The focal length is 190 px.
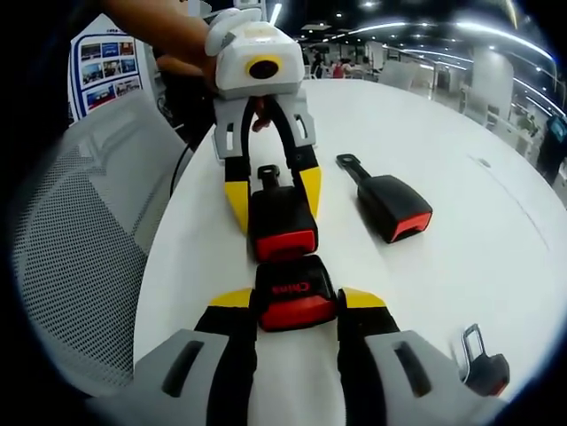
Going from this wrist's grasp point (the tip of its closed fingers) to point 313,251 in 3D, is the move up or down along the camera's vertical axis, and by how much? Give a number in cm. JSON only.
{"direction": "up", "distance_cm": 3.0}

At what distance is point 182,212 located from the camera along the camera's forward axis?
0.212m

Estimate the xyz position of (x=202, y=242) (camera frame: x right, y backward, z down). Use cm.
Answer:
(-8.8, -17.3, 3.4)

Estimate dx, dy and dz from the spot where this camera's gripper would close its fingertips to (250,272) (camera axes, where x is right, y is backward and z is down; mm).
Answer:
(-36, -20, -10)

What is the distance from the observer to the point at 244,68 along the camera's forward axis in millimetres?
108

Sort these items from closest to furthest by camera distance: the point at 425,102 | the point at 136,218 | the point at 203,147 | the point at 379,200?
the point at 379,200
the point at 136,218
the point at 203,147
the point at 425,102

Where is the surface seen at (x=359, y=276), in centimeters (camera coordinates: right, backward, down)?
(5.4, -13.2, 5.2)

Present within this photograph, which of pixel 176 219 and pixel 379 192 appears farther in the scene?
pixel 176 219

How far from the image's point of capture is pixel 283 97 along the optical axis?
16.1 centimetres

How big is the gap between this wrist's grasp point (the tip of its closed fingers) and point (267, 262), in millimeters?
32

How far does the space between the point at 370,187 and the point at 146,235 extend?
1.029 ft

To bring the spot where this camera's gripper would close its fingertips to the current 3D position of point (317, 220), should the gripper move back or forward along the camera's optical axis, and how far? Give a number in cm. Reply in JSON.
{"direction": "forward", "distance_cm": 5.4}

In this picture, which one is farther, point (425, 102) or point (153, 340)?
point (425, 102)

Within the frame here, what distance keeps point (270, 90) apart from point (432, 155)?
302mm

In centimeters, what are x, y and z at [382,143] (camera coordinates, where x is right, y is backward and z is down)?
(16.9, -29.8, -12.0)

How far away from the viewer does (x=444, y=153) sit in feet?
0.871

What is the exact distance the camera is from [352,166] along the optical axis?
0.236 meters

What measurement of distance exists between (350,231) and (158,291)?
19.1 centimetres

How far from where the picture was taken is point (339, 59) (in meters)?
3.954

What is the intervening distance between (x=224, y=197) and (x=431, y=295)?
9.50 inches

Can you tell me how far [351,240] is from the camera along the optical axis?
15.8 cm

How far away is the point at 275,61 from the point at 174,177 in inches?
11.17

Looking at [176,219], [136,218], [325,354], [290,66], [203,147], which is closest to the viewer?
[325,354]

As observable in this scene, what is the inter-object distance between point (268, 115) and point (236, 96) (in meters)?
0.056

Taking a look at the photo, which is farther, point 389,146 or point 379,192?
point 389,146

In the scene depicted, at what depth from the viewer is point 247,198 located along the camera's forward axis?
161mm

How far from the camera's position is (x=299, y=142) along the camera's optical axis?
0.169 meters
